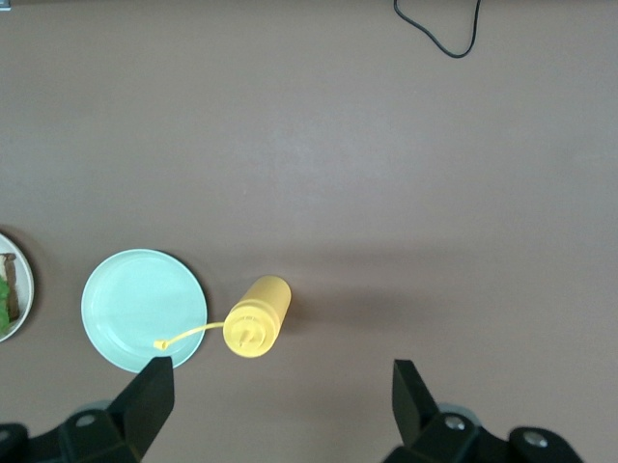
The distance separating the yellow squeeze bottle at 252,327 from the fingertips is 264 mm.
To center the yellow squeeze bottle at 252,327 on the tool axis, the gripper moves 53 mm to the left and 75 mm down.
